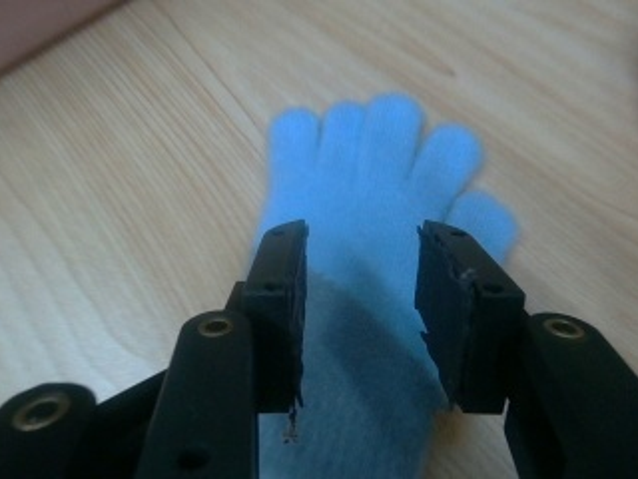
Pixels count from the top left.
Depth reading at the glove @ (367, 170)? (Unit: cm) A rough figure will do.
The z-distance from the camera to the glove @ (367, 170) is 15cm.
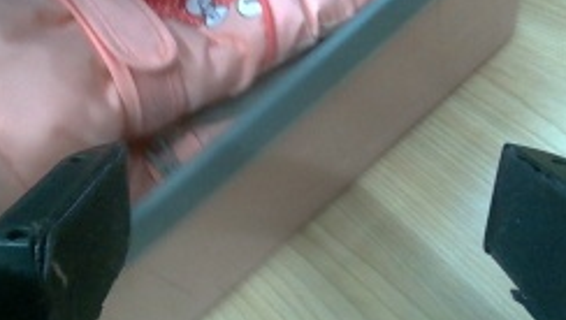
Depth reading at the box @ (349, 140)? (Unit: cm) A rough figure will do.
The z-distance from the camera to the box @ (349, 140) is 20cm.
